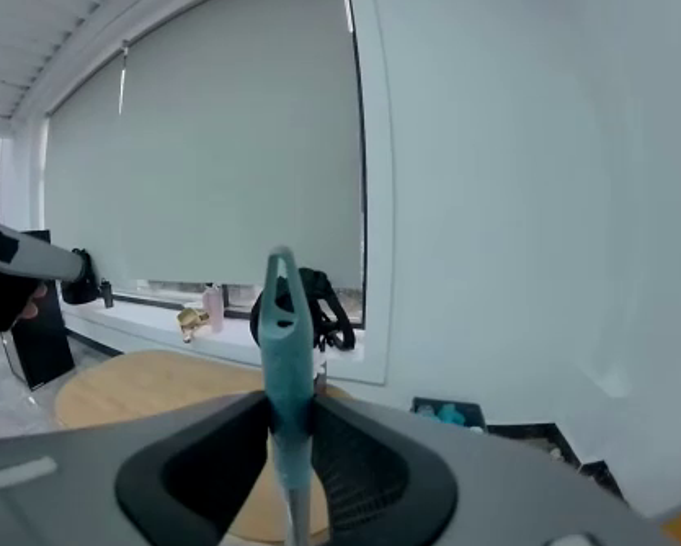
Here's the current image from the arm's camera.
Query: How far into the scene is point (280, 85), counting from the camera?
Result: around 41.4 inches
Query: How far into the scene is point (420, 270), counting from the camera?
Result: around 35.1 inches
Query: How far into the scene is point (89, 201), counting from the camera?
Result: around 54.6 inches
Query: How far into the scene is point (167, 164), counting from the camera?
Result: around 47.9 inches
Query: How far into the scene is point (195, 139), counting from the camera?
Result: around 45.8 inches
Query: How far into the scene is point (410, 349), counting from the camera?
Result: around 37.1 inches
